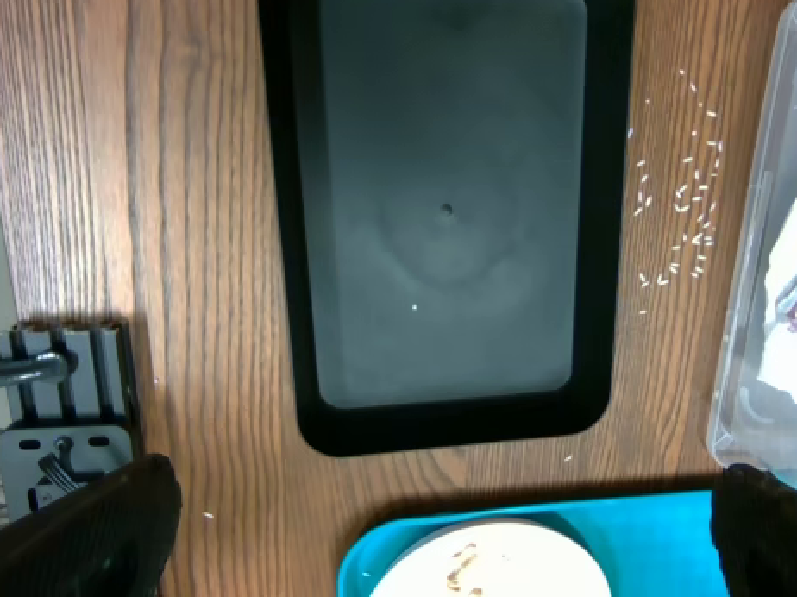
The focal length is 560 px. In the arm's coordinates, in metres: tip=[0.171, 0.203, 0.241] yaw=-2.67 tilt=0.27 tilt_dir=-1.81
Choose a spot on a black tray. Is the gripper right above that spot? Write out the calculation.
Black tray: at (449, 80)
Going straight down, the gripper lands at: (373, 241)
Gap right in the image ≈ 0.045 m
Gap up in the image ≈ 0.092 m
Image right, in the arm's axes = (cos(yaw), sin(yaw)) = (cos(-2.67), sin(-2.67)) = (-0.891, -0.454)
Image up, in the arm's axes = (-sin(yaw), cos(yaw)) = (0.454, -0.891)
Move = gap right × image right + gap up × image up = 0.045 × (-0.891, -0.454) + 0.092 × (0.454, -0.891) = (0.002, -0.102) m
Goal = tip + move = (0.171, 0.203) + (0.002, -0.102) = (0.173, 0.101) m
Length of the move = √(0.002² + (-0.102)²) = 0.102 m
Lined up (within 0.02 m)? 0.102 ≥ 0.02, so no
